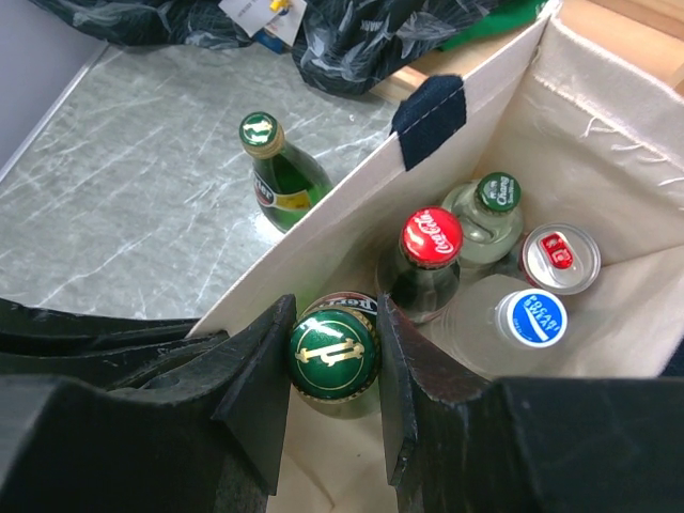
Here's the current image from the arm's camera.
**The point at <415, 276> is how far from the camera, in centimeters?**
22.4 centimeters.

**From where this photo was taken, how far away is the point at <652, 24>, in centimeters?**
45.5 centimeters.

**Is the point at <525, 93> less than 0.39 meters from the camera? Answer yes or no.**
Yes.

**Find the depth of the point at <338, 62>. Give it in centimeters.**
42.4 centimeters.

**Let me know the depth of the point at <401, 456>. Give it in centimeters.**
8.5 centimeters.

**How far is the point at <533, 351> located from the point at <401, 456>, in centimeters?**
16.9 centimeters.

